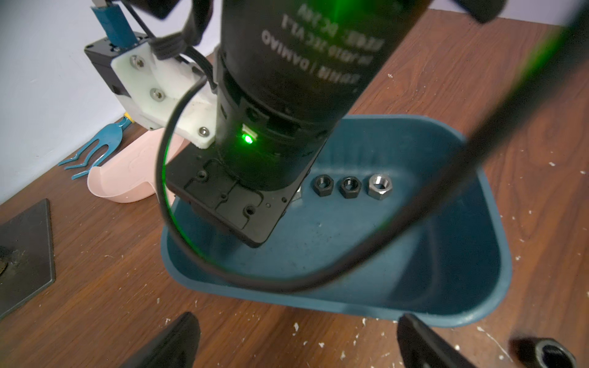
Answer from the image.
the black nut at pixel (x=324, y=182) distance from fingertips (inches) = 6.5
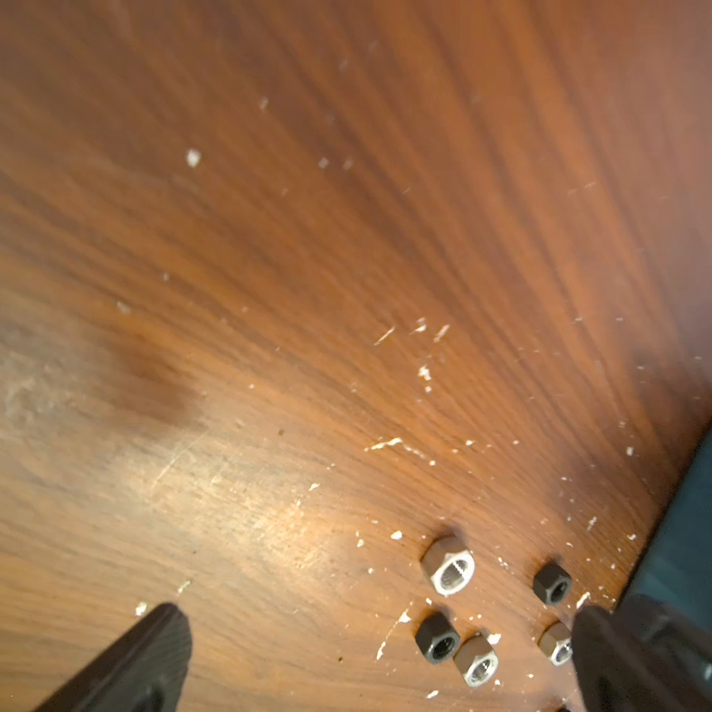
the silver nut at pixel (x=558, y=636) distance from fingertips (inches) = 9.9
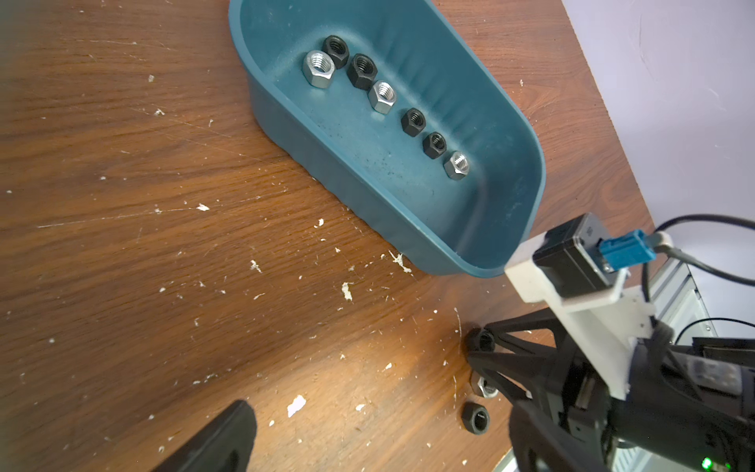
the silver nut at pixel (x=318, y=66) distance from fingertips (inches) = 10.0
